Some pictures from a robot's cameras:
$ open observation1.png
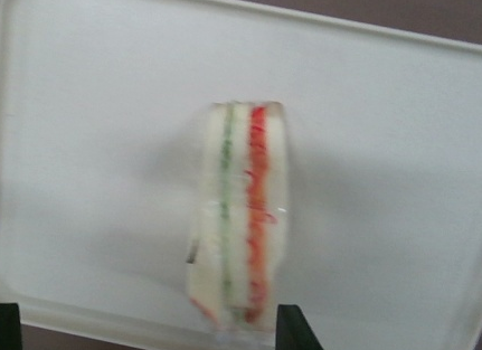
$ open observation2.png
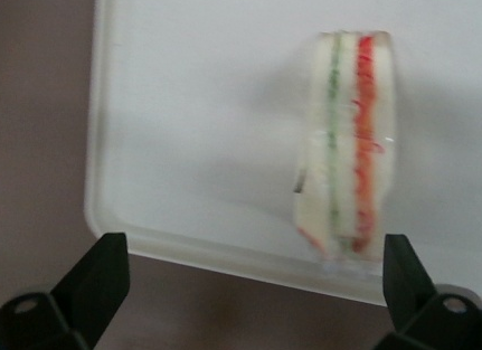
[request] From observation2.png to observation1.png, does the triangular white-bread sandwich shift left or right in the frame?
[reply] left
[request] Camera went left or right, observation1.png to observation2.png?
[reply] left
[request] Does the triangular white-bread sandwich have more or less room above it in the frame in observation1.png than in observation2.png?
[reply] more
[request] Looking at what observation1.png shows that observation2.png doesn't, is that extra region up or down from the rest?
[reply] up
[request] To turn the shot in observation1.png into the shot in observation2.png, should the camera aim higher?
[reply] no
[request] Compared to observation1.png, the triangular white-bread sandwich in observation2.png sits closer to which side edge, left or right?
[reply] right
